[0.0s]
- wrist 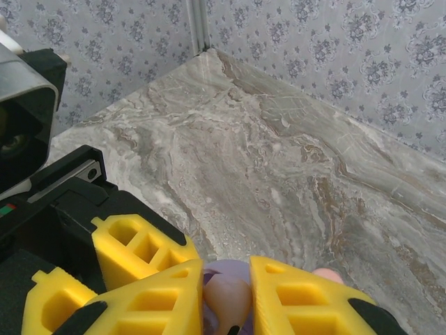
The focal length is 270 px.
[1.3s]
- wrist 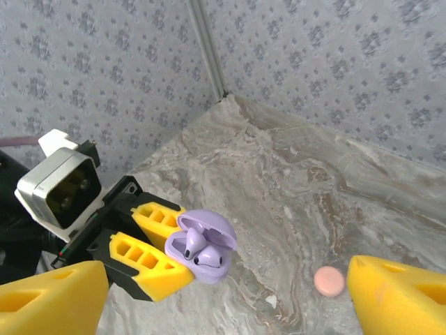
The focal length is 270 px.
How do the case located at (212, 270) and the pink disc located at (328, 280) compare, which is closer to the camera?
the case

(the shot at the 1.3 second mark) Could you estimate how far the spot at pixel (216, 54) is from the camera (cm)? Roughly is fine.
87 cm

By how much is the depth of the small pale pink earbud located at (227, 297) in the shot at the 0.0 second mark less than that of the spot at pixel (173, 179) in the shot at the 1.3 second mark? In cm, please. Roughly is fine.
64 cm

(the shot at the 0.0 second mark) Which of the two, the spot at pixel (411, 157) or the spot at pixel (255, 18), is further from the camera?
the spot at pixel (255, 18)

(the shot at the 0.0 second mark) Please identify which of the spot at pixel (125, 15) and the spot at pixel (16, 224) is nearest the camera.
the spot at pixel (16, 224)

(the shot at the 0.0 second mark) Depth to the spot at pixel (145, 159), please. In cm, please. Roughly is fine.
53 cm

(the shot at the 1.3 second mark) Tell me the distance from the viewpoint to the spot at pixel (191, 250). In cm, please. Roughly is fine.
18 cm

